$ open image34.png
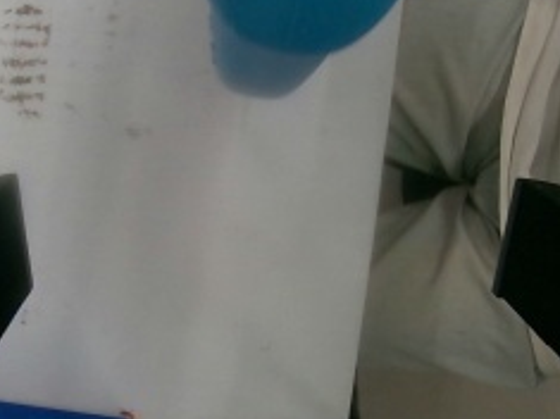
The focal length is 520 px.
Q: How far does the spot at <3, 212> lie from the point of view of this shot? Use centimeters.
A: 8.2
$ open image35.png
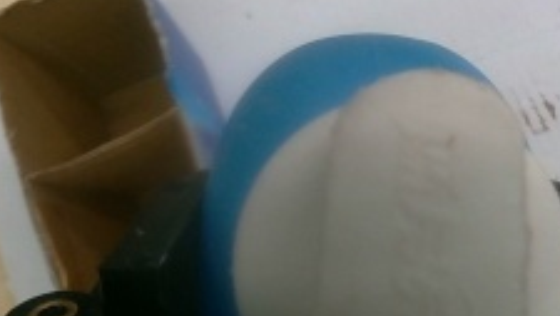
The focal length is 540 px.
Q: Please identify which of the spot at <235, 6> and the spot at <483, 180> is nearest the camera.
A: spot at <483, 180>
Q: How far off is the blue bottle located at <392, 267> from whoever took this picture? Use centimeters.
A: 6.4
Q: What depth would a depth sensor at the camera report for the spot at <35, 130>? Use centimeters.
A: 34.8
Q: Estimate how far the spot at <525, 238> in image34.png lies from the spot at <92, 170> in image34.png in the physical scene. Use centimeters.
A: 28.2
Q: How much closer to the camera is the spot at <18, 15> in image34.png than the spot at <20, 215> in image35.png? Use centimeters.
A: 18.3
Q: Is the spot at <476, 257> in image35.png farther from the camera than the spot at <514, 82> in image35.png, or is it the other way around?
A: spot at <514, 82> in image35.png
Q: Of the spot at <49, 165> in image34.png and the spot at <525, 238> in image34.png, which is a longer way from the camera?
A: spot at <49, 165> in image34.png
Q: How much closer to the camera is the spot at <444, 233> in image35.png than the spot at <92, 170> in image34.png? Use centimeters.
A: 25.9
